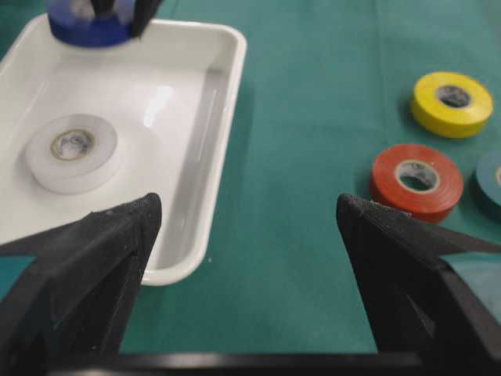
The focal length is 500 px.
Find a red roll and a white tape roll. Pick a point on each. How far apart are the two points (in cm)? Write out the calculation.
Red roll: pixel (416, 180), depth ≈ 43.3 cm
White tape roll: pixel (73, 154), depth ≈ 42.6 cm
Difference across the image ≈ 29.7 cm
Depth difference = 43.3 − 42.6 = 0.7 cm
Distance = √(difference across the image² + depth difference²) = √(29.7² + 0.7²) = 29.7 cm
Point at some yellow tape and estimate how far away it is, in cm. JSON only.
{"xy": [451, 105], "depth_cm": 50.3}
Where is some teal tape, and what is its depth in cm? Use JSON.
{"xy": [488, 174], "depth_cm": 42.2}
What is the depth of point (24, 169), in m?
0.43
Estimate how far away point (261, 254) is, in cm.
38.9
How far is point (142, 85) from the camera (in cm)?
51.0
